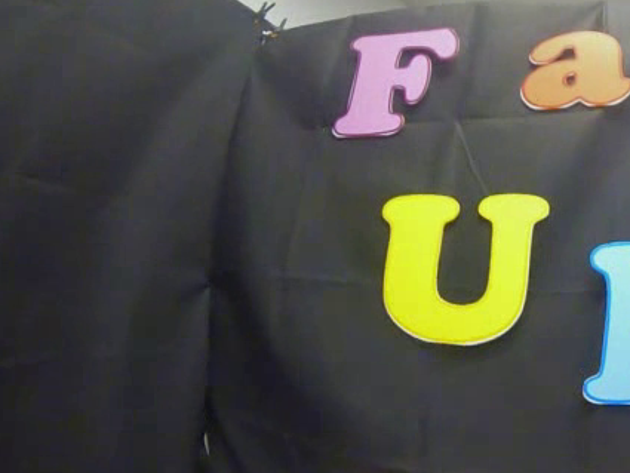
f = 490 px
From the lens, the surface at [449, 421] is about 78cm away.
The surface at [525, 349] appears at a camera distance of 74cm.
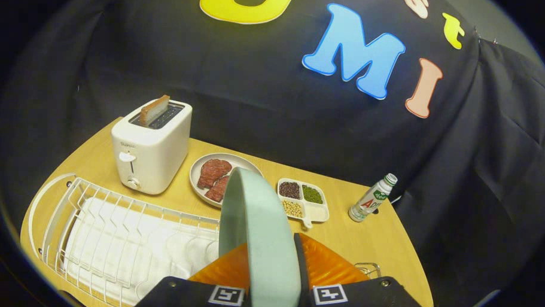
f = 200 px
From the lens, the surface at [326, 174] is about 80cm away.
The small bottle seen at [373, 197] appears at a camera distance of 49cm.
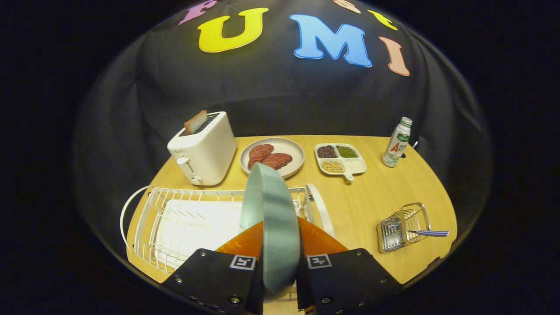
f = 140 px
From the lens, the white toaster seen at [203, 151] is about 30cm away.
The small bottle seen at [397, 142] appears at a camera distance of 35cm.
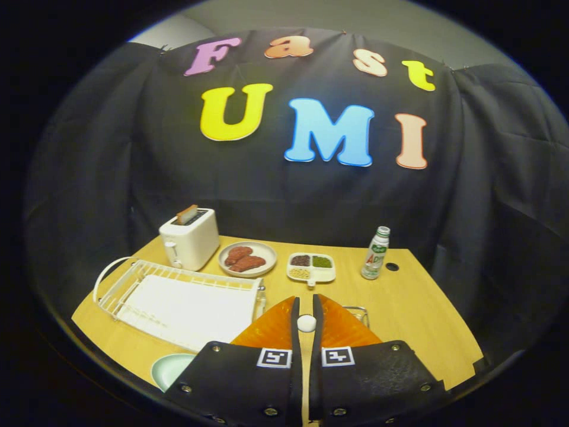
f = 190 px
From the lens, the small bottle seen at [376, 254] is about 51cm away.
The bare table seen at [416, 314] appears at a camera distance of 36cm.
